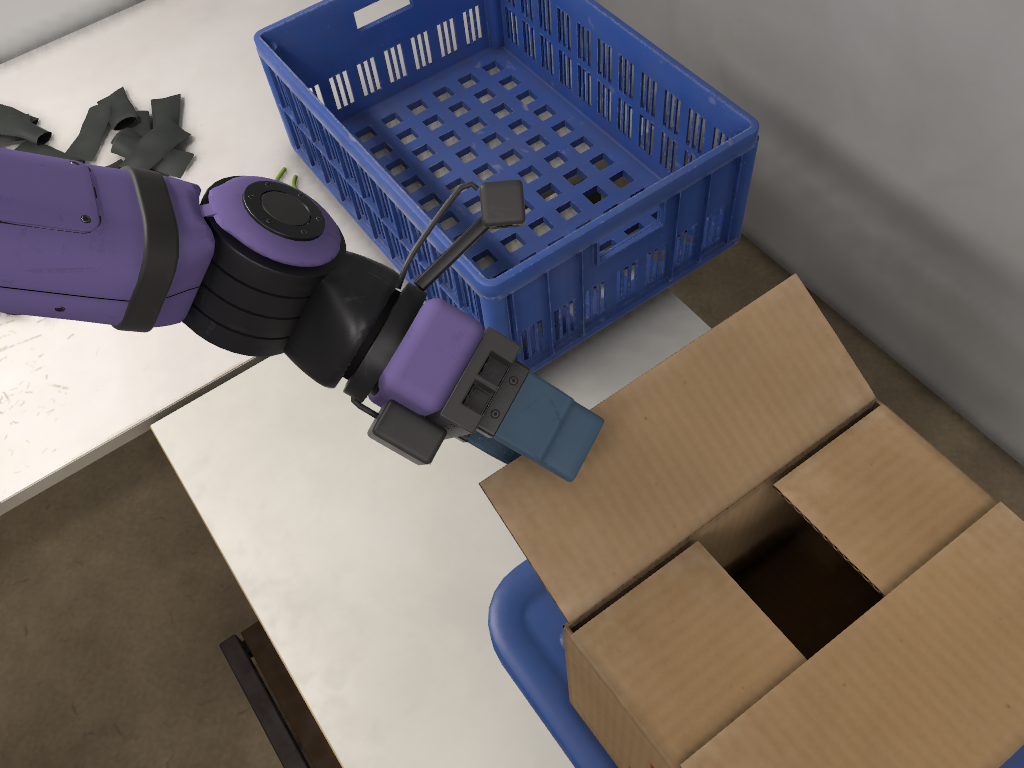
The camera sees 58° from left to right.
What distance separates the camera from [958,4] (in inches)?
54.74

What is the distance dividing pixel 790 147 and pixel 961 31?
49.1 cm

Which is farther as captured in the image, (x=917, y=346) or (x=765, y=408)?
(x=917, y=346)

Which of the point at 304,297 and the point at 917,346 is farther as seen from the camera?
the point at 917,346

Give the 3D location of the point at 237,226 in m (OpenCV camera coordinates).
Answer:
(-0.133, -0.076, 0.445)

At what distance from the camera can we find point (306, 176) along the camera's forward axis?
4.366ft

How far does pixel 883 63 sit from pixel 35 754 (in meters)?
1.916

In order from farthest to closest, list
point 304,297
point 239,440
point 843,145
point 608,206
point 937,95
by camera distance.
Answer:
point 843,145, point 937,95, point 608,206, point 239,440, point 304,297

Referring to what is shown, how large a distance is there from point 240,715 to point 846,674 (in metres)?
1.418

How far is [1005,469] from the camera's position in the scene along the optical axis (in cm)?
180.6

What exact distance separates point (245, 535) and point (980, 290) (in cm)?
134.7

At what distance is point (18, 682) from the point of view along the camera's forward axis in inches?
67.83

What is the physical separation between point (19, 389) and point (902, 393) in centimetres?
162.2

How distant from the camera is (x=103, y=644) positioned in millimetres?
1751

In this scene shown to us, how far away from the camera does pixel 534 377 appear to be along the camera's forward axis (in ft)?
1.588

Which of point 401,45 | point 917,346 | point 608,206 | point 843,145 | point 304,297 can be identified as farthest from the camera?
point 917,346

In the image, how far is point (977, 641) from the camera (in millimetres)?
490

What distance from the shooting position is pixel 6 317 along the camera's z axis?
1.226 meters

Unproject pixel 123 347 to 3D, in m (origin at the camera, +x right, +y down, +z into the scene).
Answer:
(-0.498, -0.047, 1.182)

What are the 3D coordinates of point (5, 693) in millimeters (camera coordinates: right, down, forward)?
(-942, 576, 1713)

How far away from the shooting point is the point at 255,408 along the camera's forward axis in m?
1.114

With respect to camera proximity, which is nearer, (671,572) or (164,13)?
(671,572)

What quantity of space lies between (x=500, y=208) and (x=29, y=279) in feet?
0.757
